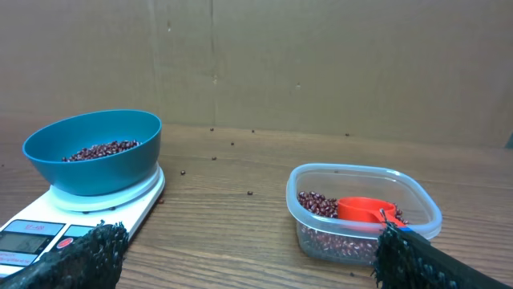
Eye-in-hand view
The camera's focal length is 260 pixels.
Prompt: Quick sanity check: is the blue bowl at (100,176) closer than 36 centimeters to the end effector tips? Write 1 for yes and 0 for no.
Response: 1

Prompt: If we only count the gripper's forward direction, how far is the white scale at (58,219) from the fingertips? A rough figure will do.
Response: 18 centimeters

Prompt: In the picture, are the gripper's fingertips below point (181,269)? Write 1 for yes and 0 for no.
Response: 0

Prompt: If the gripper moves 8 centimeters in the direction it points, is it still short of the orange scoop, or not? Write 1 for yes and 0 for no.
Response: 1

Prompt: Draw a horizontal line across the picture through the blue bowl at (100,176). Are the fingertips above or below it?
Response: below

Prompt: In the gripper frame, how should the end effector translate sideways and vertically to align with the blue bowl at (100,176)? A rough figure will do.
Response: 18 centimeters left, 9 centimeters down

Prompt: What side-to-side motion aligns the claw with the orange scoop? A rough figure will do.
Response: 12 centimeters right

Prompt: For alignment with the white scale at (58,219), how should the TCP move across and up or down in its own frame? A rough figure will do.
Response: 24 centimeters left, 15 centimeters down

